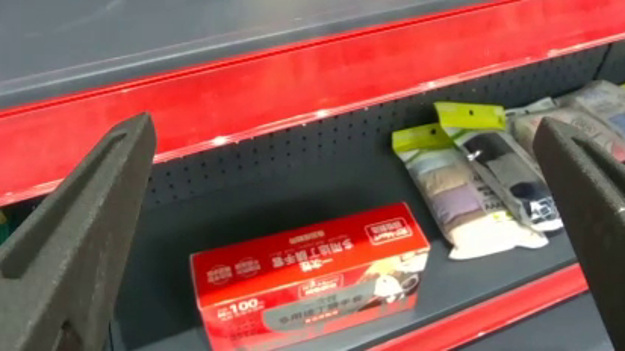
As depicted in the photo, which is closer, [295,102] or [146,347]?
[295,102]

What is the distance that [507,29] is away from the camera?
282 mm

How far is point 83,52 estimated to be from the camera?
236 millimetres

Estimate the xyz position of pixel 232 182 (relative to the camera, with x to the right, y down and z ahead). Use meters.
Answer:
(-0.126, 0.010, 0.767)

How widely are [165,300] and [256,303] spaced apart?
19.4cm

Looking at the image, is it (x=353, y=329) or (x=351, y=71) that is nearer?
(x=351, y=71)

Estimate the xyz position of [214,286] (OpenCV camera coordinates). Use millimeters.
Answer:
(-100, 111, 500)

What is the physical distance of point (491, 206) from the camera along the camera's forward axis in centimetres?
66.8

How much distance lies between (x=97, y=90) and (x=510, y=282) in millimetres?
574

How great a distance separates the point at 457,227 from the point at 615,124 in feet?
1.09

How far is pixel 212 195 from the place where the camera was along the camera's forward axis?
0.75 metres

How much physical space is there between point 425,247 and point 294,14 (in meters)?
0.33

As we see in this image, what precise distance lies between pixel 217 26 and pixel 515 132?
0.65m

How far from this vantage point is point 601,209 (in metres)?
0.10

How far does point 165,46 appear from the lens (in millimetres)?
237

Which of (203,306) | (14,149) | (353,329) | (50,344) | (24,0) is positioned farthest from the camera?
(353,329)

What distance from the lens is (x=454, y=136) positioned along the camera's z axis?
73.8cm

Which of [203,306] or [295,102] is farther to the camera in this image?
[203,306]

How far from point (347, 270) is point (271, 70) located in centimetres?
30.6

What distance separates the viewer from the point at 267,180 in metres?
0.77

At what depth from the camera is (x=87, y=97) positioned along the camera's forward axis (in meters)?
0.22

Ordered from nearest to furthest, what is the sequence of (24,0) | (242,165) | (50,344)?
(50,344)
(24,0)
(242,165)

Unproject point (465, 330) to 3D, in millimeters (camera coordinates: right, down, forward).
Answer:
(196, 199, 645)
